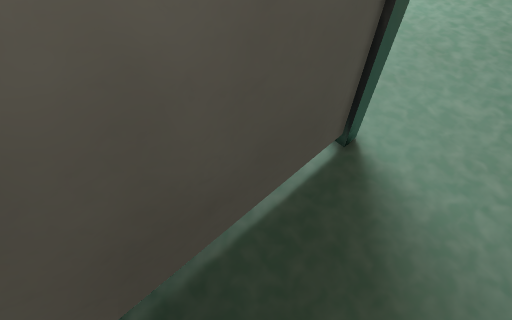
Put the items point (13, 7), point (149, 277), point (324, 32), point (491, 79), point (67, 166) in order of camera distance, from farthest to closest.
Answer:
point (491, 79) → point (149, 277) → point (324, 32) → point (67, 166) → point (13, 7)

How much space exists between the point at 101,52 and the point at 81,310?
1.514 ft

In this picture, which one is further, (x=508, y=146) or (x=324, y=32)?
(x=508, y=146)

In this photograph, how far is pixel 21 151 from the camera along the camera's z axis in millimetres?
253

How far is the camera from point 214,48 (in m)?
0.327

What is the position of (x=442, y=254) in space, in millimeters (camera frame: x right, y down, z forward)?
(465, 236, 694)

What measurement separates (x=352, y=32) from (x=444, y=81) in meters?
0.733

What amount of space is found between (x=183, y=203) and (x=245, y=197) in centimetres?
19.7

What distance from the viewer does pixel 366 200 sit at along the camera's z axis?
2.576 feet

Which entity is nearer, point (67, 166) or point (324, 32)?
point (67, 166)

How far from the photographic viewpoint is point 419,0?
1349 millimetres

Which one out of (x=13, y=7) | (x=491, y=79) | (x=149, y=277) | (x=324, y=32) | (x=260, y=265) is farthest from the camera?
(x=491, y=79)

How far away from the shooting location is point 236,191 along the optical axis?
0.607m

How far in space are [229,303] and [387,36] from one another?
0.692m

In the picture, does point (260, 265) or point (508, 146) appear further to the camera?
point (508, 146)

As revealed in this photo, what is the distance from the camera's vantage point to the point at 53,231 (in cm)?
33.5

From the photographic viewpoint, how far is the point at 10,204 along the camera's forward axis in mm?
277

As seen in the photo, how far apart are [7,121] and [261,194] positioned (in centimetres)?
54.7

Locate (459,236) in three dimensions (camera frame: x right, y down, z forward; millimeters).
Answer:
(524, 197, 716)

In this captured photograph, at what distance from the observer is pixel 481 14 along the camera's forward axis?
4.125 ft

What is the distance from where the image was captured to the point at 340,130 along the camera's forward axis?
0.825m

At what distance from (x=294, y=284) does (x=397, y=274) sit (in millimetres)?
251

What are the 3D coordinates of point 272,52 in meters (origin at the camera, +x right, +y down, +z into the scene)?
(0.024, -0.155, 0.401)
